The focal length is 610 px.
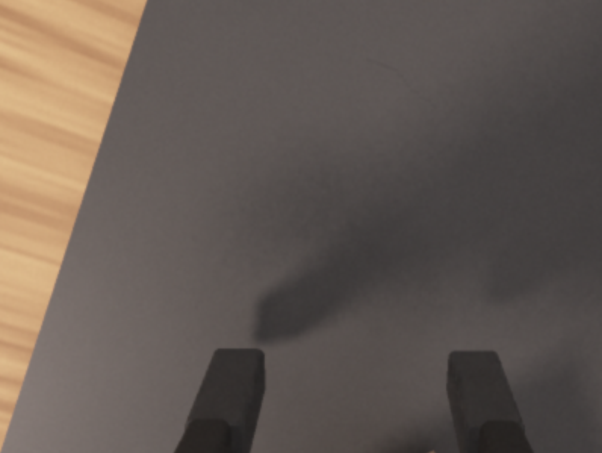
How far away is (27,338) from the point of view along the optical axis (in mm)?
125

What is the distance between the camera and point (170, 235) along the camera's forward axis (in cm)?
12.2

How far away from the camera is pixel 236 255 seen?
125mm

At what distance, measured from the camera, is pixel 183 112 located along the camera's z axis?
0.390 feet

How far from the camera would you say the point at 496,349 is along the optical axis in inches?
5.33

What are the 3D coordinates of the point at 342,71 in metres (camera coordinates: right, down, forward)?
(0.008, -0.031, 0.121)

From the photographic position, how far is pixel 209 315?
0.414ft

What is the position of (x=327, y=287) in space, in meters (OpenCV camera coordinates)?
(0.006, 0.012, 0.128)

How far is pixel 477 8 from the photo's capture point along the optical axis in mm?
122

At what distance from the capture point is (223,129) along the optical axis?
0.120m

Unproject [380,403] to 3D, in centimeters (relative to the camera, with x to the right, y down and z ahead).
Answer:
(1.7, 3.7, 13.4)

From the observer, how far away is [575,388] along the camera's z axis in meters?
0.140
